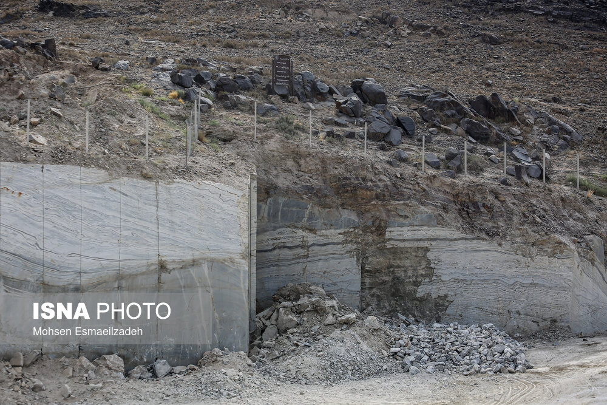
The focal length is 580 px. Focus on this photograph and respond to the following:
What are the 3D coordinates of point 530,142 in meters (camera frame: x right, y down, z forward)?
(9.14, -2.42, 23.50)

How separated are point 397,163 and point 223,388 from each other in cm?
935

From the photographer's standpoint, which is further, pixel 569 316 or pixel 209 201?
pixel 569 316

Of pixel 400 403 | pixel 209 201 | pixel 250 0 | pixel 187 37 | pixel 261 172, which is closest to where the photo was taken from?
pixel 400 403

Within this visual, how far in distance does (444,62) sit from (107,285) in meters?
25.5

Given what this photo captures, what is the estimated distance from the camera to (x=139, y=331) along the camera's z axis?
41.9ft

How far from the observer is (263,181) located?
16547mm

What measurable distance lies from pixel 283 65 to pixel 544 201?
10374mm

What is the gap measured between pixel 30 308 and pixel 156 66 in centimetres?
1272

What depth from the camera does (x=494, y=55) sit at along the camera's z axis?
3459 cm

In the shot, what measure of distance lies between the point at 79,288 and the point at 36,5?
29.2m

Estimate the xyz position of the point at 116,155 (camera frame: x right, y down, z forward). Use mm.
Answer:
(-4467, -1115, 13898)

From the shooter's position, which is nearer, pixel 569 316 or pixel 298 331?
pixel 298 331

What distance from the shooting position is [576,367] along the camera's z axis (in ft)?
45.2

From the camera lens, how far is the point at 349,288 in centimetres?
1653

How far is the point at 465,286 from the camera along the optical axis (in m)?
17.1

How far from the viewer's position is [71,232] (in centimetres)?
1261

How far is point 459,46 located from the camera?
1391 inches

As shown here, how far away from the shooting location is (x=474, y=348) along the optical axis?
46.8 feet

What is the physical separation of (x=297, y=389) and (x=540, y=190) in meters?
11.3

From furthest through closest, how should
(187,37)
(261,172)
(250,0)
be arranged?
(250,0), (187,37), (261,172)

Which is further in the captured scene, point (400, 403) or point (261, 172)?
point (261, 172)

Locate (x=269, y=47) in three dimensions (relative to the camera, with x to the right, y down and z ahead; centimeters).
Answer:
(-185, -836, 3134)
